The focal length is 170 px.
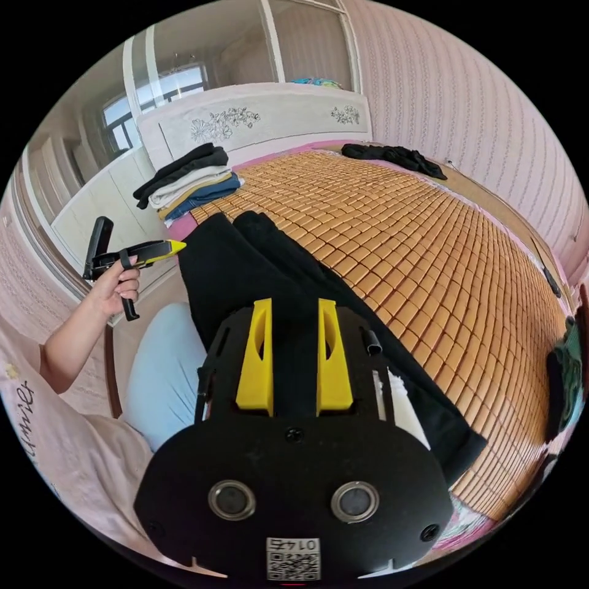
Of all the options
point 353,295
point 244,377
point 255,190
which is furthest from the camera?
point 255,190

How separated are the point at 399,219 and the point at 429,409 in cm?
40.3

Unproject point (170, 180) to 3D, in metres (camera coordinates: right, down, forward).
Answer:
(-0.386, -0.366, 0.368)

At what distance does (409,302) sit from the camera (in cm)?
22.4

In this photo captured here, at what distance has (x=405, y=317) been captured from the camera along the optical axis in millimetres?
213

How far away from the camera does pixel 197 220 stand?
1.447 ft

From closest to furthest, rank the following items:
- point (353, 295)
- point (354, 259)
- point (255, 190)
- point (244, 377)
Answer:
point (244, 377)
point (353, 295)
point (354, 259)
point (255, 190)

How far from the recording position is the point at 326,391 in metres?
0.062

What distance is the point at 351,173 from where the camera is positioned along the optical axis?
544 millimetres

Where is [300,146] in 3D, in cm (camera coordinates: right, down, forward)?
(2.9, -107.0, 91.9)

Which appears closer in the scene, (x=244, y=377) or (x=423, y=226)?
(x=244, y=377)

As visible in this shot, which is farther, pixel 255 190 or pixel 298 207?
pixel 255 190

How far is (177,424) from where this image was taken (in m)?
0.216

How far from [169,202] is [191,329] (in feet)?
1.568

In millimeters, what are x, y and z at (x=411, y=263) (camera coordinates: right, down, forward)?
(210, -66, 269)

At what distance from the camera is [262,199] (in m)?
0.445

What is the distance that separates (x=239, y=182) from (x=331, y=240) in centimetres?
42.8

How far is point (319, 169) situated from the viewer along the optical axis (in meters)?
0.592

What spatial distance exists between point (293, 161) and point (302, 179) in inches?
12.75

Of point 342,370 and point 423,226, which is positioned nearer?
point 342,370

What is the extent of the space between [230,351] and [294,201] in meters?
0.443

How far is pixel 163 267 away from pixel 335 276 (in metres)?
1.363

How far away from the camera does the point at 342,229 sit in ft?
1.066
